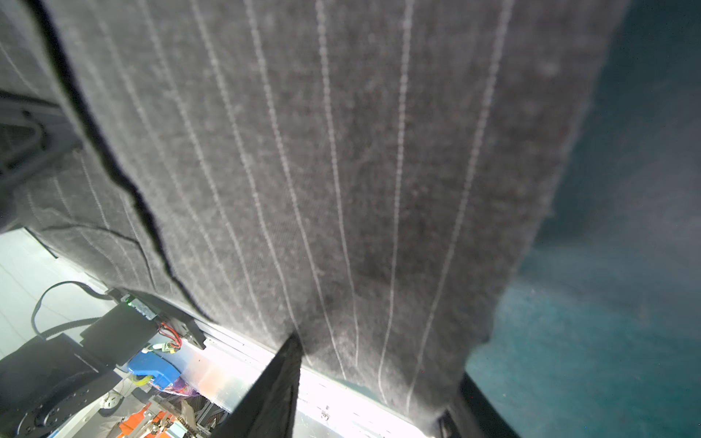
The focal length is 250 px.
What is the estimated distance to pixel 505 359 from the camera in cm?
12.0

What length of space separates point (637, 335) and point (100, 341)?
471 millimetres

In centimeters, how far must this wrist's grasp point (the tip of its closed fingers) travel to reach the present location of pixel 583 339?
9.0

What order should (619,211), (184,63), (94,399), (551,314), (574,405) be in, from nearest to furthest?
(184,63) → (619,211) → (551,314) → (574,405) → (94,399)

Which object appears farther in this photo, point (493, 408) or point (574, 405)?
point (574, 405)

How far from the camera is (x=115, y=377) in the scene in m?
0.306

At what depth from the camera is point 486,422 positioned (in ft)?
0.191

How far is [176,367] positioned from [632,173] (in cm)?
86.1

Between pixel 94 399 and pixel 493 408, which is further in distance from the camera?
pixel 94 399

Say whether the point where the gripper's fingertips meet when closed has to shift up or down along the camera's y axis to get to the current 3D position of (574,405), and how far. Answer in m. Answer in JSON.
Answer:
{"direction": "down", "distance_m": 0.037}

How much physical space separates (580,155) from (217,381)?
0.633 m

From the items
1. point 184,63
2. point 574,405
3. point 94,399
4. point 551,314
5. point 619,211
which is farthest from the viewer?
point 94,399

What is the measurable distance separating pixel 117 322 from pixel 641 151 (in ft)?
1.562

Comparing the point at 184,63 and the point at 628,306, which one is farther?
the point at 628,306

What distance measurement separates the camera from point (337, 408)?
27.2cm

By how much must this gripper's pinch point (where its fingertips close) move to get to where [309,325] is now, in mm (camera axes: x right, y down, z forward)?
(-18, -9, 2)

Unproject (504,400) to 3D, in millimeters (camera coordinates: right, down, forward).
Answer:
(83, 100, 138)

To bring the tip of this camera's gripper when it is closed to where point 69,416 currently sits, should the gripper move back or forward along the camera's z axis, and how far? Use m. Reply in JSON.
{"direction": "forward", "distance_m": 0.174}

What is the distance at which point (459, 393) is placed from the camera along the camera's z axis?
0.066 metres

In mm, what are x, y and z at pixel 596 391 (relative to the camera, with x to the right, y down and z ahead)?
(105, 74, 107)

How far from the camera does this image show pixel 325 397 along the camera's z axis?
0.884 ft

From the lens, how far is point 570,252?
81mm

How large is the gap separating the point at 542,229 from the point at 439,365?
0.053 m

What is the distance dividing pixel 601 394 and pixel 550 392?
0.063 ft

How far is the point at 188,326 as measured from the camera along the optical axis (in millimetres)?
315

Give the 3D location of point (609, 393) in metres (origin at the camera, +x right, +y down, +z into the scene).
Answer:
(0.108, 0.073, 0.105)

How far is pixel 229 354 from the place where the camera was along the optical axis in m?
0.335
